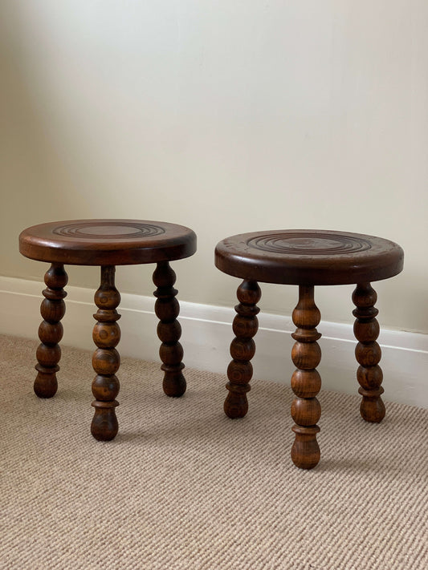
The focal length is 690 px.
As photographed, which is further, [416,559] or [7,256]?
[7,256]

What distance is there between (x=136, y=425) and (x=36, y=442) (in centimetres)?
18

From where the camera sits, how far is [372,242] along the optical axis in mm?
1160

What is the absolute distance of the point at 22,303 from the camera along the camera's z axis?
1.73 metres

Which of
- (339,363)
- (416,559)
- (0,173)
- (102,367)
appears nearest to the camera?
(416,559)

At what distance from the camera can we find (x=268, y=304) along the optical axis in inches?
57.4

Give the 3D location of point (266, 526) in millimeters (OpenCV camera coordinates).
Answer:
(73, 332, 941)

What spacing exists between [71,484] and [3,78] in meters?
1.04

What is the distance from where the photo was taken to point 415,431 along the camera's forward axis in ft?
4.04

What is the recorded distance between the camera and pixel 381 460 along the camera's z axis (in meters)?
1.13

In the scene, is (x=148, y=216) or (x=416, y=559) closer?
(x=416, y=559)

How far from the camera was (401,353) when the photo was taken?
1345mm

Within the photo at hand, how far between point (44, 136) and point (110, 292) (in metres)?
0.64

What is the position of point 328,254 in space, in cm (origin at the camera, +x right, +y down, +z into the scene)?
(18, -5, 105)

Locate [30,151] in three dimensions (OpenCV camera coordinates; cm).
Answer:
(-44, -32, 164)

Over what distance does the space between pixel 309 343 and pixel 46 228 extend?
0.53 metres

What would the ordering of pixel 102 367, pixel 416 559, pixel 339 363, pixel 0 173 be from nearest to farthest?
pixel 416 559 → pixel 102 367 → pixel 339 363 → pixel 0 173

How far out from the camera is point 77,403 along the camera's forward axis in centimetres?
134

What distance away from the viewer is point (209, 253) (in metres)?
1.49

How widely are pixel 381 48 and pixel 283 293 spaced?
51 cm

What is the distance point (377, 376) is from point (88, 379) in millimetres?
612

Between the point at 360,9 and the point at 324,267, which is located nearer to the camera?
the point at 324,267

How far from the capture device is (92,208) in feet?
5.24
